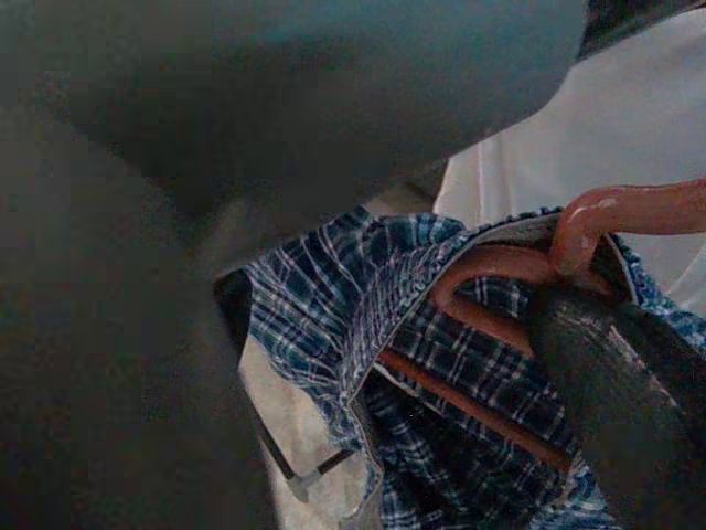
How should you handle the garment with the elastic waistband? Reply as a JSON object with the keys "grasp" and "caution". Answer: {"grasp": "pinch the gathered waistband gently", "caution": "avoid snagging or overstretching the fabric"}
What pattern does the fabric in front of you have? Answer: It has a plaid pattern of crossing light lines on dark blue.
The plaid fabric @ (x=331, y=298) closer than 14 in to the lens? Yes or no? Answer: Yes
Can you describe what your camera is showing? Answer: It shows a close view of a blue checked garment with a gathered waistband and a reddish-brown hanger inside it, with dark gripper parts in the foreground and white material behind.
Please compute the straight-line distance between point (x=552, y=246) and the plaid fabric @ (x=331, y=298). Answer in inches. Answer: They're about 3 in apart.
